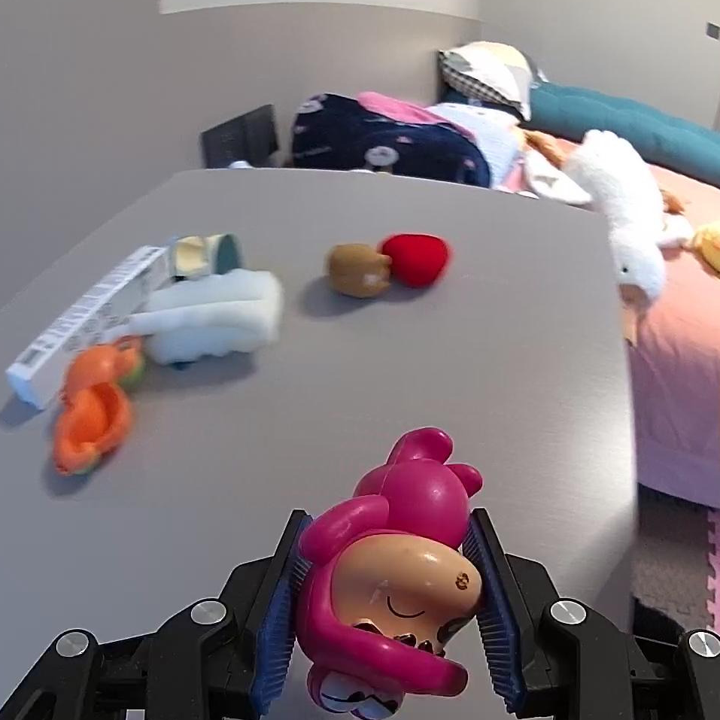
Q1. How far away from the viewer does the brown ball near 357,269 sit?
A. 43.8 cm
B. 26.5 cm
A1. B. 26.5 cm

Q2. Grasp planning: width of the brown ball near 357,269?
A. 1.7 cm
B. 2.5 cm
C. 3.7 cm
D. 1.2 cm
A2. C. 3.7 cm

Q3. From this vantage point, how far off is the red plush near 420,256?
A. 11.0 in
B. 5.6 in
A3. A. 11.0 in

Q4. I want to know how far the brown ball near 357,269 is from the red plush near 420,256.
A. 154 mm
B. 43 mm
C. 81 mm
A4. B. 43 mm

